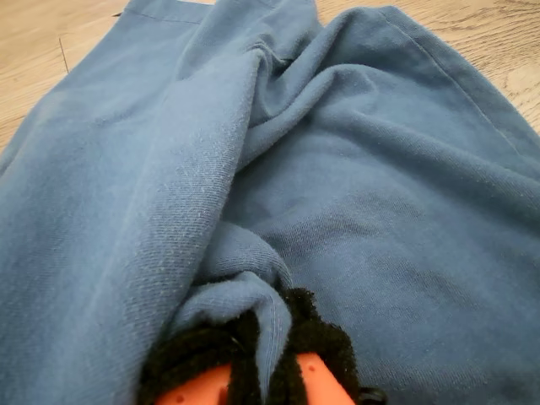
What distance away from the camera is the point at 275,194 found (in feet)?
0.464

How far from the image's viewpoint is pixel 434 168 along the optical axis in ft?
0.436

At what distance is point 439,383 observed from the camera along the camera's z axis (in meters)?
0.099

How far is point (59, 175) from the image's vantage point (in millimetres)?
130

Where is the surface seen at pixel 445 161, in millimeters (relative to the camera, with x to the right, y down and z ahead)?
(91, -18, 131)

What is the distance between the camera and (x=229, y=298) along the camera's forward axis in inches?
3.50

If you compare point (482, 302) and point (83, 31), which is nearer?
point (482, 302)

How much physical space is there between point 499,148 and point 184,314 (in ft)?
0.528

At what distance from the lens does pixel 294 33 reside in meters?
0.179

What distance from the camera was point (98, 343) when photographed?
0.078 metres

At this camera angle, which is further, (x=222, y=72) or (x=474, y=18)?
(x=474, y=18)

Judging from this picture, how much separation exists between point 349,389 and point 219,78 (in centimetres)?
13.1

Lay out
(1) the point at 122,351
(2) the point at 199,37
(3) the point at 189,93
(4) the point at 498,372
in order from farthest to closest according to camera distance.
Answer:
1. (2) the point at 199,37
2. (3) the point at 189,93
3. (4) the point at 498,372
4. (1) the point at 122,351

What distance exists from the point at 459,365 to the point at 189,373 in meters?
0.096

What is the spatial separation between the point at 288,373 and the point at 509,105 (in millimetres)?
168

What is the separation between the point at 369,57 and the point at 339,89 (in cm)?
2.7

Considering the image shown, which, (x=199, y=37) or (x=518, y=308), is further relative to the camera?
(x=199, y=37)

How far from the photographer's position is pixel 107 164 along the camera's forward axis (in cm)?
13.6

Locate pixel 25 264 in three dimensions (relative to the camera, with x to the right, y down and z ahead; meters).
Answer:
(-0.085, 0.024, 0.110)

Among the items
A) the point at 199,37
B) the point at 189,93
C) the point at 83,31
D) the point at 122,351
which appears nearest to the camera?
the point at 122,351

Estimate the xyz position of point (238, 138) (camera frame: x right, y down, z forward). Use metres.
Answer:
(-0.003, -0.025, 0.113)

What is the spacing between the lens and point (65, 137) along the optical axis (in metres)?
0.143

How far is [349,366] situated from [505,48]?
8.63 inches
